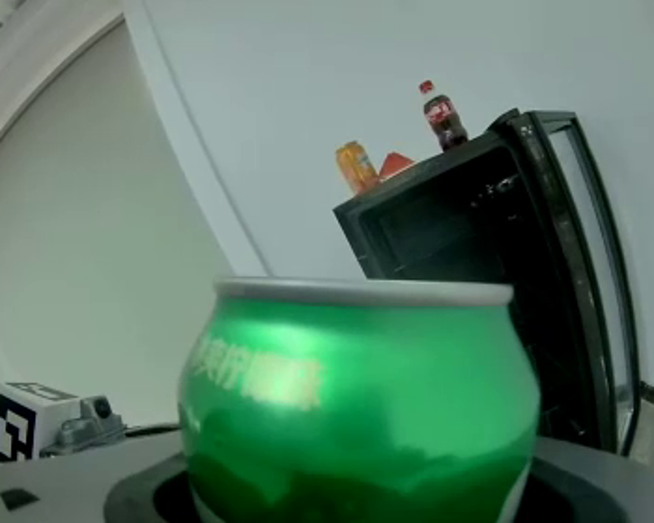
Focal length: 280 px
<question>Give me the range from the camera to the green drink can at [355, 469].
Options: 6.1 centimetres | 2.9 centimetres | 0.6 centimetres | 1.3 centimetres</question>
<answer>6.1 centimetres</answer>
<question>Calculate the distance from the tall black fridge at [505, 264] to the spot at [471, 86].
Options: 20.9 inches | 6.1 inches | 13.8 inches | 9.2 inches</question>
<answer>20.9 inches</answer>
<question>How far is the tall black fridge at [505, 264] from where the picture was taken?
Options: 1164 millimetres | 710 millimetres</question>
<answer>710 millimetres</answer>
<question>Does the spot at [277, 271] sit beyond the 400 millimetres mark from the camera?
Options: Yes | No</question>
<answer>Yes</answer>
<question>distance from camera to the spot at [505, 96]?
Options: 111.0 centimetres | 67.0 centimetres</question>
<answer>67.0 centimetres</answer>
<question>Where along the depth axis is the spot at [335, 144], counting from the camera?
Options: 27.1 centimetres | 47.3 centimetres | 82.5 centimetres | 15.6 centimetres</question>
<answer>82.5 centimetres</answer>
